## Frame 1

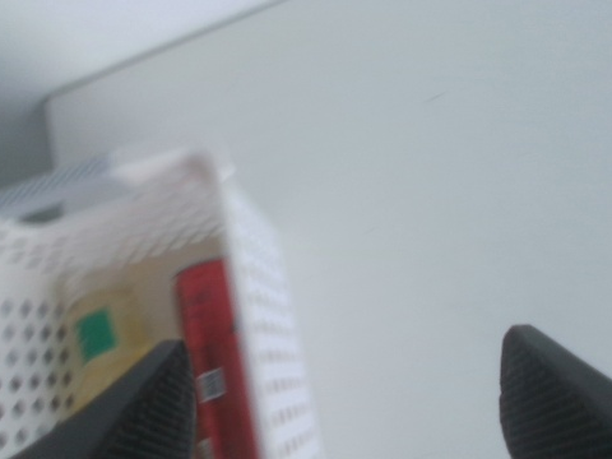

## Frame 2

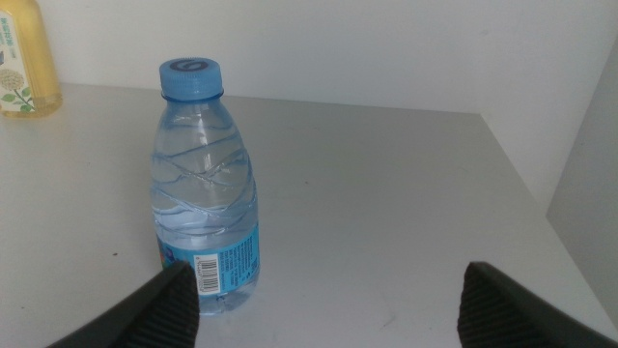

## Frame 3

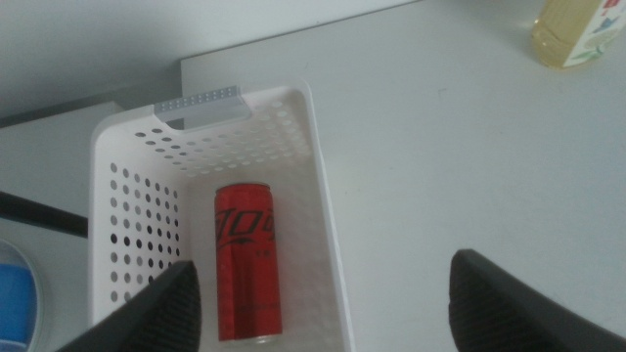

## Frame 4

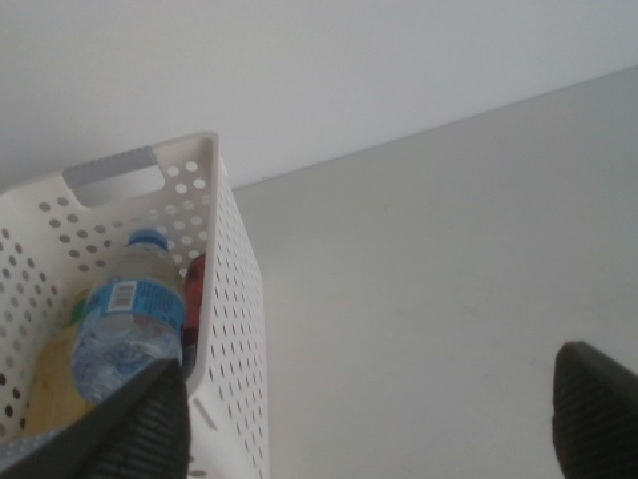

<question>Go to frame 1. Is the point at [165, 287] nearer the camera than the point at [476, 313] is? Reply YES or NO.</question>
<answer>NO</answer>
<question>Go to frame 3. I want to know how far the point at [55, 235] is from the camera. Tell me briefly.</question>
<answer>Somewhere near 51.2 centimeters.</answer>
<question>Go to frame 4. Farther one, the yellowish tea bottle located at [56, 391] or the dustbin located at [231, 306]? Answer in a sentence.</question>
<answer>The yellowish tea bottle lies farther out.</answer>
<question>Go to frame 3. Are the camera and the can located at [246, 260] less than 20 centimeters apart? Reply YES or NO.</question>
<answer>NO</answer>
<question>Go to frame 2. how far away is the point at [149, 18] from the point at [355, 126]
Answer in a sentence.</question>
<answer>The distance is about 31.4 centimeters.</answer>
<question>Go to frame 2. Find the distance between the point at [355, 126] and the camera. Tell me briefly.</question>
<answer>Around 59.2 centimeters.</answer>
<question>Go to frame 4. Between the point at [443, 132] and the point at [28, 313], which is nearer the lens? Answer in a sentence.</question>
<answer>It looks like the point at [28, 313] is nearer.</answer>
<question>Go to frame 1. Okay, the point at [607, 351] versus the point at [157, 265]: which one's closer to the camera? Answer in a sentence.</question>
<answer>The point at [607, 351] is closest.</answer>
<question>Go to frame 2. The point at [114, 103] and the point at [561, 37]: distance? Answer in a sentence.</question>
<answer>It's about 60.7 centimeters.</answer>
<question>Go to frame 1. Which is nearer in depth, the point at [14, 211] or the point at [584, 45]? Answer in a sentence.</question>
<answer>The point at [14, 211] is in front.</answer>
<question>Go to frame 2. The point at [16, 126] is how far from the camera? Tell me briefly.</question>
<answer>Maybe 53.6 centimeters.</answer>
